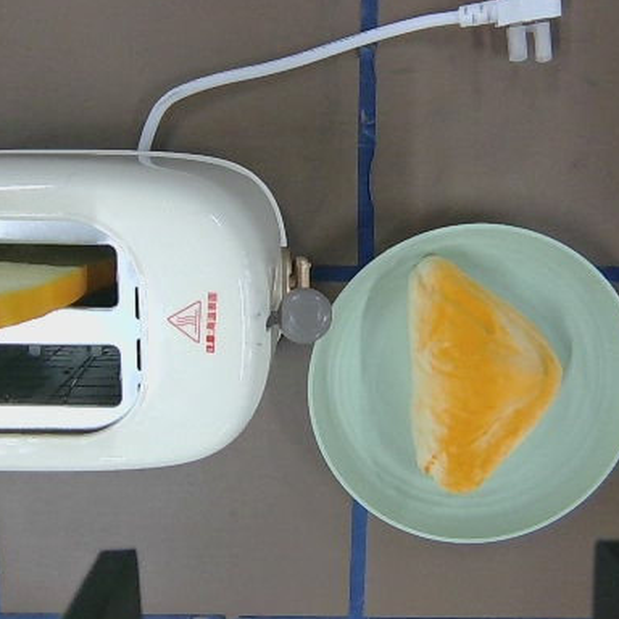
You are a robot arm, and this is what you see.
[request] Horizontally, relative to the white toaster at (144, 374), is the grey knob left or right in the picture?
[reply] right
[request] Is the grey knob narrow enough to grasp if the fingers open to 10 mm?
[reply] no
